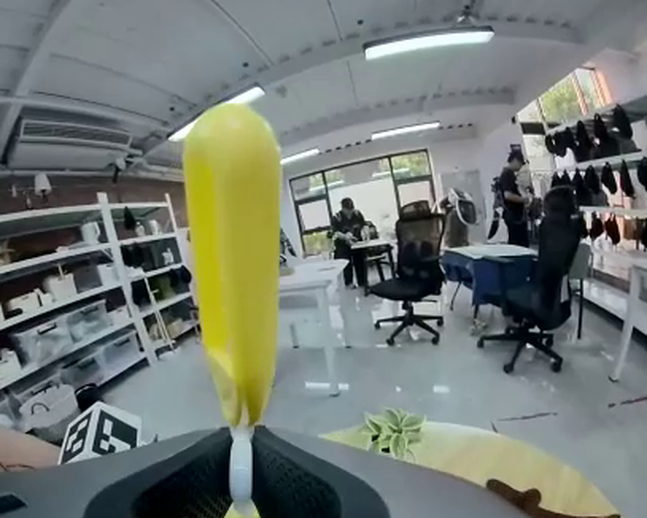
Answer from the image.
distance from camera to the spot at x=67, y=183 = 1.8 metres
the spot at x=434, y=305 distance to camera = 2.7 metres
the spot at x=216, y=97 to the spot at x=434, y=305 straight line = 3.3 metres
the spot at x=344, y=264 distance from lens = 1.8 metres
estimated depth of the spot at x=92, y=173 = 2.0 metres
sensor-to-spot at x=216, y=97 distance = 2.4 metres
